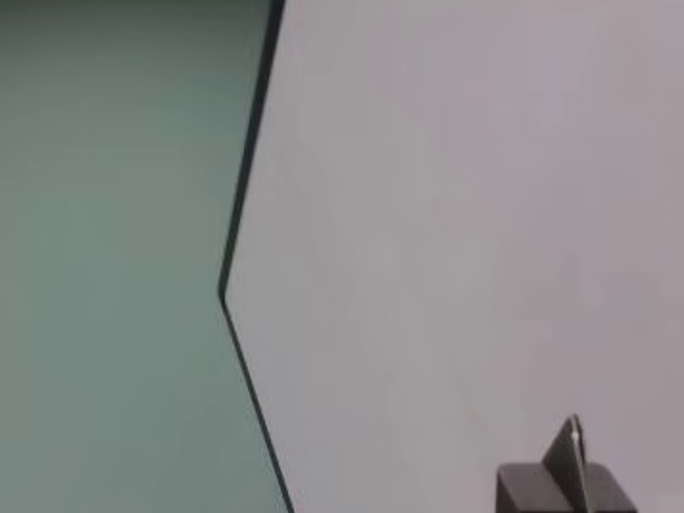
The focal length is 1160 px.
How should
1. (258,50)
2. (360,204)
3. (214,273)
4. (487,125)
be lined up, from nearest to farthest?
(487,125) → (360,204) → (214,273) → (258,50)

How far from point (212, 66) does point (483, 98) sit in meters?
1.47

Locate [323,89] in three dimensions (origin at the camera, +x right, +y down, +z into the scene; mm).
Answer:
(-10, -88, 617)

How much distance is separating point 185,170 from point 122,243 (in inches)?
6.48

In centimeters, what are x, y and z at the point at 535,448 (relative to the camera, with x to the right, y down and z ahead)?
(7.7, 7.6, 46.7)

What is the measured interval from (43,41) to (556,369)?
151.3 centimetres

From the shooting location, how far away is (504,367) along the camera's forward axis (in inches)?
18.79

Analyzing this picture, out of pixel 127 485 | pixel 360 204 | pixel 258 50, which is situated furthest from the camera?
pixel 258 50

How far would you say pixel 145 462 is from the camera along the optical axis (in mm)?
1537

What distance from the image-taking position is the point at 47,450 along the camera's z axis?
1.50 metres

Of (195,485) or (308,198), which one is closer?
(308,198)

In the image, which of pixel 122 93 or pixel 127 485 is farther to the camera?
pixel 122 93

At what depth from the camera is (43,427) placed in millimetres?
1518

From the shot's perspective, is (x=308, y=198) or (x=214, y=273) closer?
(x=308, y=198)

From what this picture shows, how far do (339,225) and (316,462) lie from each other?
219mm

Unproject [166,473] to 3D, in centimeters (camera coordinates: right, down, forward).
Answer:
(-23.6, 29.1, 153.9)

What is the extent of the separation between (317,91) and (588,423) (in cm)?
27.4

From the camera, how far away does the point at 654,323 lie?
37.1 cm

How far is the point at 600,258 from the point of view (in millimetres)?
393

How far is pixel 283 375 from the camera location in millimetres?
827

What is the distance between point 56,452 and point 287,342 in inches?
32.07

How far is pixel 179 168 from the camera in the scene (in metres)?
1.76

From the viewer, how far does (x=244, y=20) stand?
193.1 cm
